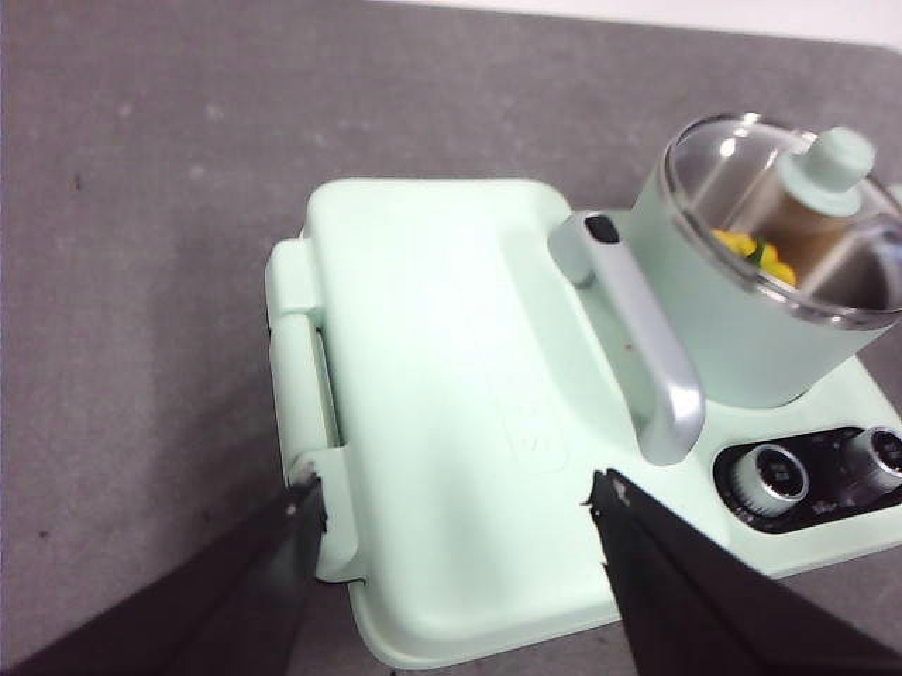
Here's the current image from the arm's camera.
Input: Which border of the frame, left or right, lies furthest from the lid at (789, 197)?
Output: left
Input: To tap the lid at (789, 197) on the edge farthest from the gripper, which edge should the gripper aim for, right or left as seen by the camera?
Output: right
